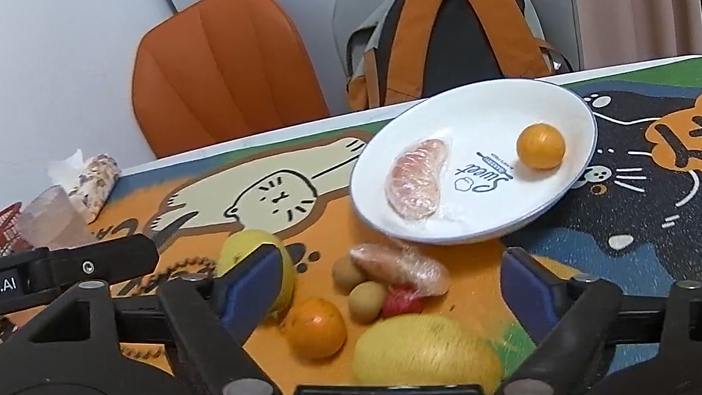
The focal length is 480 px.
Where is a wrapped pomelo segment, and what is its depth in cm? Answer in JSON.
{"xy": [418, 184], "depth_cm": 38.7}
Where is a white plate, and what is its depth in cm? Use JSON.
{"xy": [562, 101], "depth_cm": 38.7}
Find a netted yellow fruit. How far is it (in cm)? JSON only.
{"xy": [427, 354], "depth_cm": 21.7}
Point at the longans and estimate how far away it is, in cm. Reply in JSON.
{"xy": [363, 299], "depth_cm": 30.8}
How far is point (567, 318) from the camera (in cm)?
7.8
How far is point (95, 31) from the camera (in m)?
0.991
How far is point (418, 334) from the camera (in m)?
0.227
